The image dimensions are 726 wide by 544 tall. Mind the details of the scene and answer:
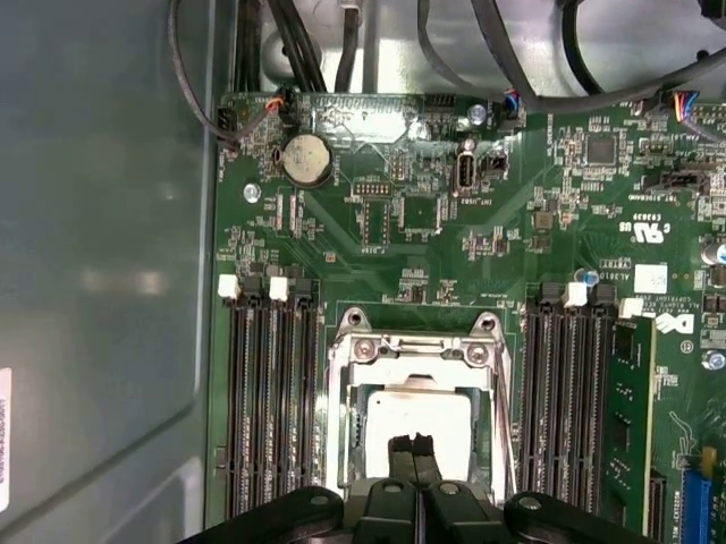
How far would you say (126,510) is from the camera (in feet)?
0.457

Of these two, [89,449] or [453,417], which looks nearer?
[89,449]

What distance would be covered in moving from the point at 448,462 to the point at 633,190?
0.445 feet

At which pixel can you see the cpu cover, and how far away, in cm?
(413, 350), 18.4 cm

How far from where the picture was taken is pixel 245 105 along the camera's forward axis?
194 mm

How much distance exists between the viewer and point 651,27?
198 mm

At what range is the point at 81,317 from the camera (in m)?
0.116

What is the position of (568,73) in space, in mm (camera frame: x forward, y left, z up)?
(199, -93, 93)

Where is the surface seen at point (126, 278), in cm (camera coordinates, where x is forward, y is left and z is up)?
(13.6, 7.1, 0.1)

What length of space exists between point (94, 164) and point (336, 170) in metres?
0.096

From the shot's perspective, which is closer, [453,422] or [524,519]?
[524,519]

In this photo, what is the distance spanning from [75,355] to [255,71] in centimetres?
15.2

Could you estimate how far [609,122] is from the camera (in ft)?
0.609

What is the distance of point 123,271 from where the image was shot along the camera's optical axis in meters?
0.134

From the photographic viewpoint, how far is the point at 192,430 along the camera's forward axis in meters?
0.184

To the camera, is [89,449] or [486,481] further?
[486,481]

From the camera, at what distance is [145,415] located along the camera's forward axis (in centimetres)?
14.9

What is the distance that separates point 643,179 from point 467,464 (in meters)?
0.138

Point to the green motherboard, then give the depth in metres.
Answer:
[453,228], 0.189 metres
